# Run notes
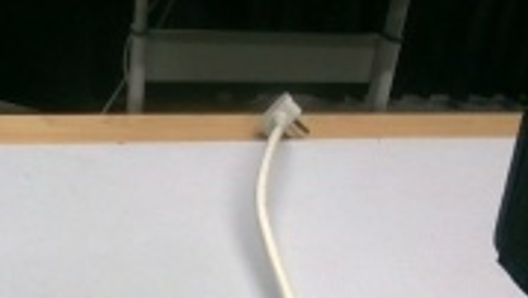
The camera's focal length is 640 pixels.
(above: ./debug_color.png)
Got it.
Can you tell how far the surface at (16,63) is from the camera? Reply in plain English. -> Its depth is about 2.01 metres.
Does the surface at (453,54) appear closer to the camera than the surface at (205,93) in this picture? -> No
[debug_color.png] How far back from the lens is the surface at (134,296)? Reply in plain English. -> Looks like 0.30 metres.
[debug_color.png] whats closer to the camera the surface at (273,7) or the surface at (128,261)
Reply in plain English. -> Looks like the surface at (128,261).
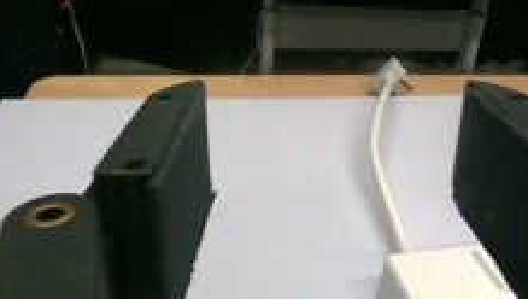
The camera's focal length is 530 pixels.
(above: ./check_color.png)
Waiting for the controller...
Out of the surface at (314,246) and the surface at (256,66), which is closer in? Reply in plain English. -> The surface at (314,246) is the nearer one.
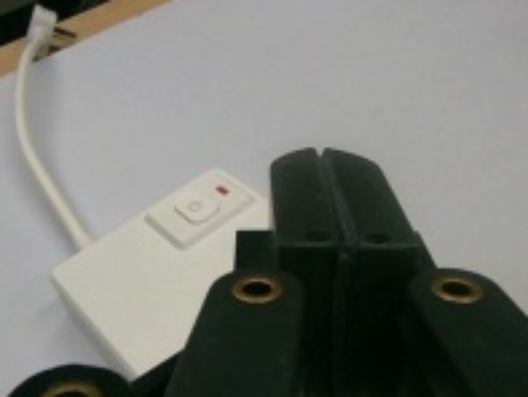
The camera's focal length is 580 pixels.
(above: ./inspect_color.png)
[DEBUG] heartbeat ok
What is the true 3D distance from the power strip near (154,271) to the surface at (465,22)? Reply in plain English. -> I'd say 0.28 metres.
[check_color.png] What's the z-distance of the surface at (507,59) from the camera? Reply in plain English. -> I'd say 2.29 metres.
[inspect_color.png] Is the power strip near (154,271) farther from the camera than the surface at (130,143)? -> No
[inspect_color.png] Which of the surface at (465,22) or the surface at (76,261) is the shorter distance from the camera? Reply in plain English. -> It looks like the surface at (76,261) is nearer.
